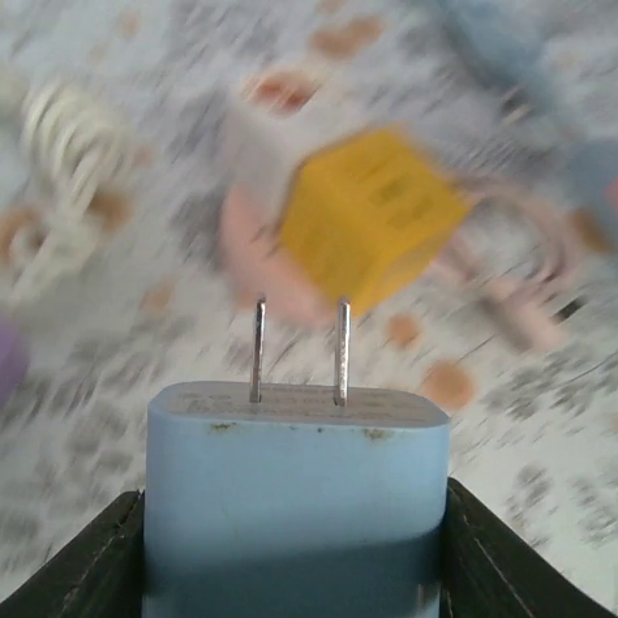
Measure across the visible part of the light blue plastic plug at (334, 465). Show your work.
Actual size ≈ 3.9 cm
Edges: (146, 463), (447, 467)
Apparent size = √((447 - 146)² + (467 - 463)²) = 301 px
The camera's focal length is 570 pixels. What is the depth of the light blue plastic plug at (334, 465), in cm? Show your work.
Depth = focal length · actual size / apparent size = 570 · 3.9 / 301 = 7.4 cm
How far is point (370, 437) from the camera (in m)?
0.071
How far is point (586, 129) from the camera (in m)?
0.445
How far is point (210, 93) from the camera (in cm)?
39.2
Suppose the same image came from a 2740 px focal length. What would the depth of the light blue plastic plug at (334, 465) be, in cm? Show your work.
Depth = focal length · actual size / apparent size = 2740 · 3.9 / 301 = 35.5 cm
